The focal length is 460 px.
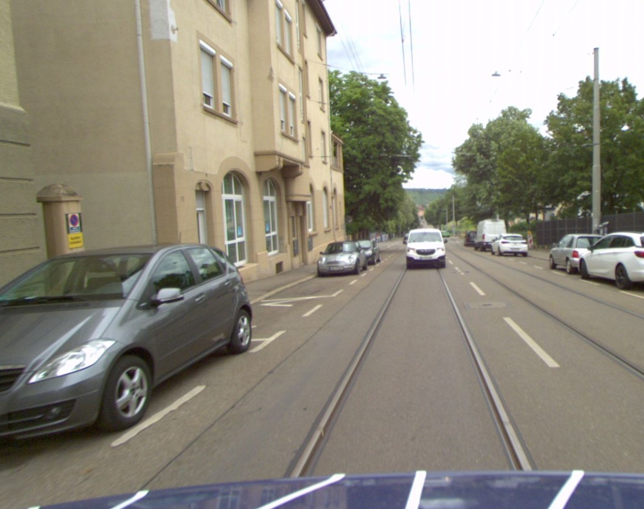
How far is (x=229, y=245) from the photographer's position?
16.3 m

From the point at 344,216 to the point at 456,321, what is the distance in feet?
92.0

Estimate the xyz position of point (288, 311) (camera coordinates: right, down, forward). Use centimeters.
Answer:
(-66, 134, 1152)

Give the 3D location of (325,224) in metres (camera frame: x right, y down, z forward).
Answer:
(0.52, -1.83, 29.24)

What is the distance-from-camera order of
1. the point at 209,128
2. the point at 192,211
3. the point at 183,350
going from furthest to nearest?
the point at 209,128
the point at 192,211
the point at 183,350

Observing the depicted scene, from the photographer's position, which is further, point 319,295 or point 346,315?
point 319,295

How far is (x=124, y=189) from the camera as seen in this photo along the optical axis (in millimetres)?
12862

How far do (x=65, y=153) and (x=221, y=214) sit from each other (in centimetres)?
398

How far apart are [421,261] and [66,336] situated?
1683 cm

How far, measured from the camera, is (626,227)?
1820 centimetres

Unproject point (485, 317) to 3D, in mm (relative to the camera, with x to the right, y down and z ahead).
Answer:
(3157, 1217, 8476)

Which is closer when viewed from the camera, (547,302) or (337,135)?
(547,302)

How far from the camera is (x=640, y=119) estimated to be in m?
29.3

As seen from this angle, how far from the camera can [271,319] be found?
35.0 feet

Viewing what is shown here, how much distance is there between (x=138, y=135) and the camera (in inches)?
496

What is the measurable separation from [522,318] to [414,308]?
2.61 meters

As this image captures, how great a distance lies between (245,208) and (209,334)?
11.8 metres

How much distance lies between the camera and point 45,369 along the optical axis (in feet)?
13.6

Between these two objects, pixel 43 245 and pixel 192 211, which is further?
pixel 192 211

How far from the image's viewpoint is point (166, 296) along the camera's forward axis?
19.4 ft

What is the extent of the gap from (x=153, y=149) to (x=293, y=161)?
7578mm

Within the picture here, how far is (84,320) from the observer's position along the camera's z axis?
4671mm

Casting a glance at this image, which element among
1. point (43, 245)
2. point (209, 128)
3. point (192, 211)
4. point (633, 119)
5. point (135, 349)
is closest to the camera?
point (135, 349)
